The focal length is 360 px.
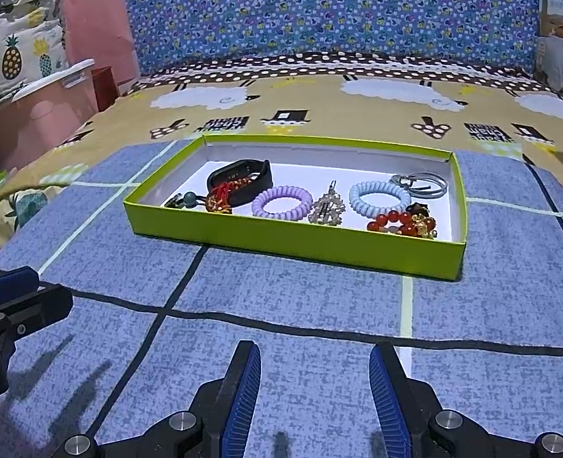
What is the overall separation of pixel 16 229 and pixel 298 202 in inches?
27.08

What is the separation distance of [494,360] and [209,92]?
1.034 m

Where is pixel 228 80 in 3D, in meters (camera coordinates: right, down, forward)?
(-0.182, -0.495, 1.123)

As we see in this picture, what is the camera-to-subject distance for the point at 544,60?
39.51 inches

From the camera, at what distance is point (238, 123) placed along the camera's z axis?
0.729m

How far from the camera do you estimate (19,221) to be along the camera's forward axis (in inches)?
24.43

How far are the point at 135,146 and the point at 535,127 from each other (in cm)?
83.9

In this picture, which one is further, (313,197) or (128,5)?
(128,5)

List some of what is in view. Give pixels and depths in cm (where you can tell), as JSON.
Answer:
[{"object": "shallow lime-green box", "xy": [292, 244], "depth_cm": 25.7}, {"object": "black band", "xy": [239, 174]}, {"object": "silver charm", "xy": [328, 209], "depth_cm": 30.4}, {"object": "light blue coil tie", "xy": [380, 198]}, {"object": "purple coil hair tie", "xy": [283, 203]}]

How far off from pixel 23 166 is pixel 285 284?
114.1 centimetres

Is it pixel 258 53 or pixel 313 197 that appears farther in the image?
pixel 258 53

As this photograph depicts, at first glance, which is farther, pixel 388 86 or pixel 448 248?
pixel 388 86

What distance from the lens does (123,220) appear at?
13.27 inches

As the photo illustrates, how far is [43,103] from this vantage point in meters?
0.881

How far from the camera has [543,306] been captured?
19.4 centimetres

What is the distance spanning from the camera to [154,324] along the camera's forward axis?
0.224 meters

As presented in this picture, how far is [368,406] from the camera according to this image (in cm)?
16.3

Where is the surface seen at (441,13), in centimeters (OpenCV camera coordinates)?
(58.2, -84.1, 110.0)
